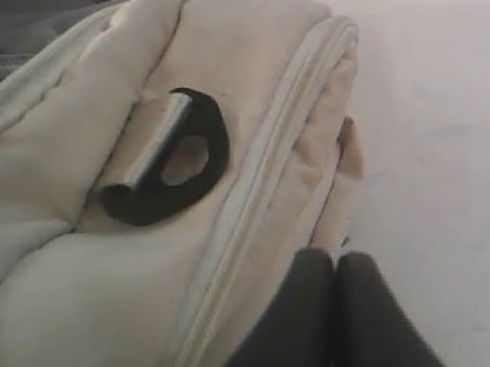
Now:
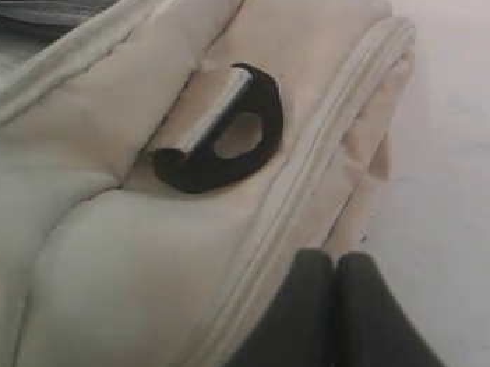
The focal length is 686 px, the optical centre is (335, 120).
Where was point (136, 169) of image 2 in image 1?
[87, 210]
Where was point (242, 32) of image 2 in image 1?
[179, 57]
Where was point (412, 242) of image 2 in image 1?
[394, 236]
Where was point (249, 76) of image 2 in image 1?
[188, 99]
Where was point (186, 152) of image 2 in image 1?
[131, 186]
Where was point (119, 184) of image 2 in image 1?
[71, 228]
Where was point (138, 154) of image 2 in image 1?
[87, 194]
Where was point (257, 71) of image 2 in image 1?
[196, 94]
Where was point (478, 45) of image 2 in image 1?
[437, 30]
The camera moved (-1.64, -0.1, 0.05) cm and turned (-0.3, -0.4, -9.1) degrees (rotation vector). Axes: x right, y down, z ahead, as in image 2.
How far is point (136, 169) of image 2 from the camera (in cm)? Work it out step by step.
Same point in image 1: (87, 210)
Lens distortion: small
Without the rotation = (87, 210) rotated by (0.3, 0.4, 9.1) degrees = (82, 166)
Parallax in x = 82 - 136 = -54 px
Pixels from centre = 82 - 335 = -253 px
Depth = (focal length * move right - pixels from centre * move ahead) / parallax = (686 * (-1.64) - (-253) * 0.05) / (-54) = (-1125.04 - (-12.65)) / (-54) = -1112.39 / (-54) = 20.6 cm
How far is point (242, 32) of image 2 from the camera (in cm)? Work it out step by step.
Same point in image 1: (179, 57)
Lens distortion: small
Without the rotation = (179, 57) rotated by (0.3, 0.4, 9.1) degrees = (196, 30)
Parallax in x = 196 - 242 = -46 px
Pixels from centre = 196 - 335 = -139 px
Depth = (focal length * move right - pixels from centre * move ahead) / parallax = (686 * (-1.64) - (-139) * 0.05) / (-46) = (-1125.04 - (-6.95)) / (-46) = -1118.09 / (-46) = 24.3 cm
